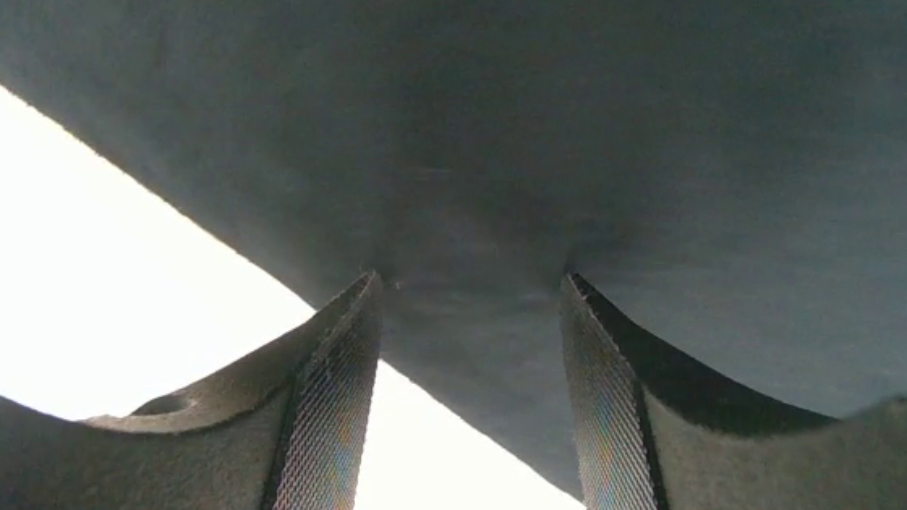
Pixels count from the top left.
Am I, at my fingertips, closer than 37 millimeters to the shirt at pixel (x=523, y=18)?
No.
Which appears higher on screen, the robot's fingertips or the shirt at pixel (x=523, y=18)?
The shirt at pixel (x=523, y=18).
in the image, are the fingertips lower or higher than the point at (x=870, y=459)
Higher.
